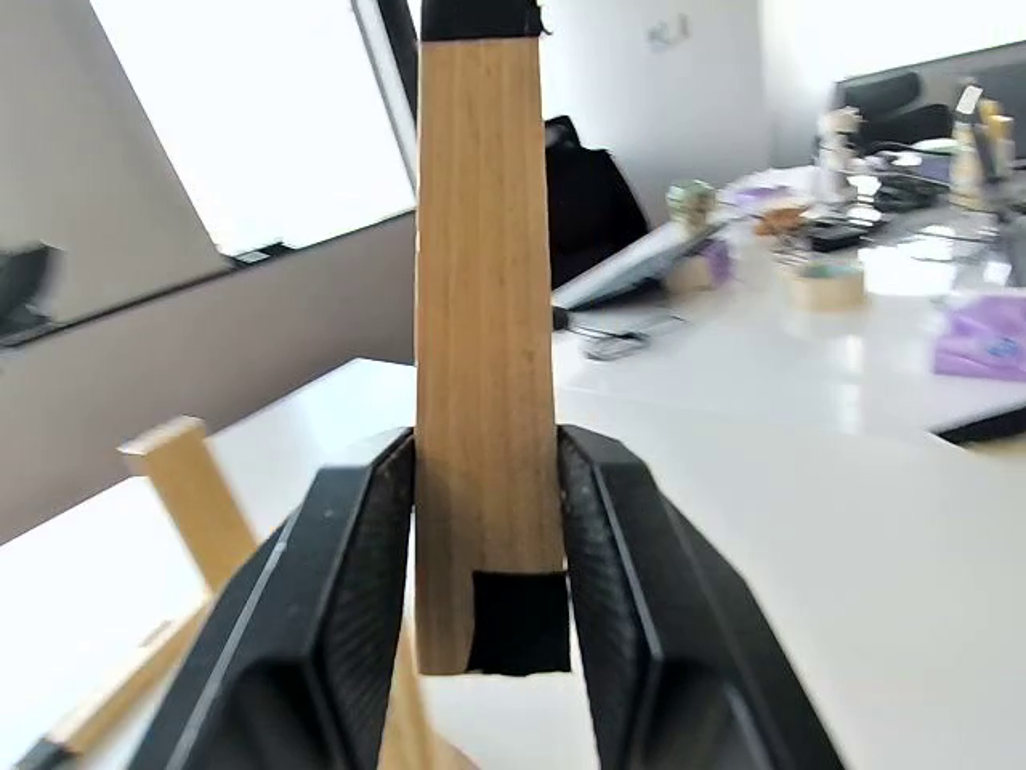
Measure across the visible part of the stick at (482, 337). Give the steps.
True span ≈ 2.7 cm
Edges: (416, 338), (550, 336)
Span in pixels = sqrt((550 - 416)^2 + (338 - 336)^2) = 134 px
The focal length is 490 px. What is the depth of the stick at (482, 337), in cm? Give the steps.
Depth = focal length * true span / span in pixels = 490 * 2.7 / 134 = 9.9 cm
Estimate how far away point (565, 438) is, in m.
0.093
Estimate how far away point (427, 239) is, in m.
0.103
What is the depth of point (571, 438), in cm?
8.9
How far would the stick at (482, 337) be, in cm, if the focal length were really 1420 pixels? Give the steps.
Depth = focal length * true span / span in pixels = 1420 * 2.7 / 134 = 28.6 cm
